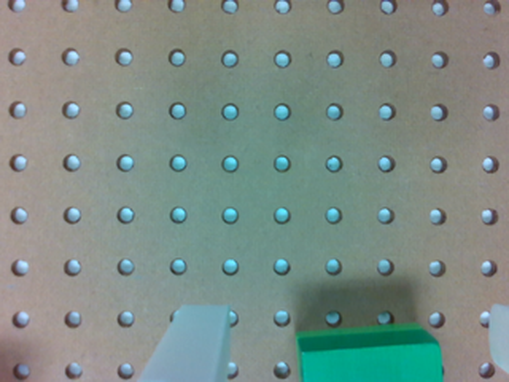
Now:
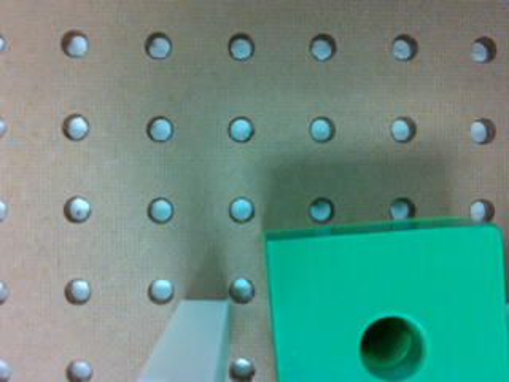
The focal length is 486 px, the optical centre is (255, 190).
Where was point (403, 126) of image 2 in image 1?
[385, 263]
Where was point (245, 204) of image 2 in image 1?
[284, 313]
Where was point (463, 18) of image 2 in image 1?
[424, 196]
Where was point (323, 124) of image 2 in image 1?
[334, 262]
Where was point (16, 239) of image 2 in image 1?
[140, 337]
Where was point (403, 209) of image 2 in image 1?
[386, 316]
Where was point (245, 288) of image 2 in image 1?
[284, 367]
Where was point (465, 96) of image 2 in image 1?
[425, 246]
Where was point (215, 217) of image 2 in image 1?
[265, 323]
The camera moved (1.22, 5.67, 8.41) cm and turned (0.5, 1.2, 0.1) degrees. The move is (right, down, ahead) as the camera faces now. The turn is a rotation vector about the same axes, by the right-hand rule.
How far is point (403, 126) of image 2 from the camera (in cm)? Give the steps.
Match in image 1: (385, 263)
Lens distortion: small
Without the rotation = (385, 263) rotated by (-0.5, -1.2, -0.1) degrees = (374, 267)
Parallax in y = 267 - 126 = 141 px
Pixels from centre = 267 - 190 = 77 px
Depth = (focal length * move down - pixels from centre * move ahead) / parallax = (486 * 5.67 - 77 * 8.41) / 141 = (2755.62 - 647.57) / 141 = 2108.05 / 141 = 15.0 cm
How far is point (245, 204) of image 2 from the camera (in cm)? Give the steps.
Match in image 1: (284, 313)
Lens distortion: small
Without the rotation = (284, 313) rotated by (-0.5, -1.2, -0.1) degrees = (274, 317)
Parallax in y = 317 - 204 = 113 px
Pixels from centre = 317 - 190 = 127 px
Depth = (focal length * move down - pixels from centre * move ahead) / parallax = (486 * 5.67 - 127 * 8.41) / 113 = (2755.62 - 1068.07) / 113 = 1687.55 / 113 = 14.9 cm
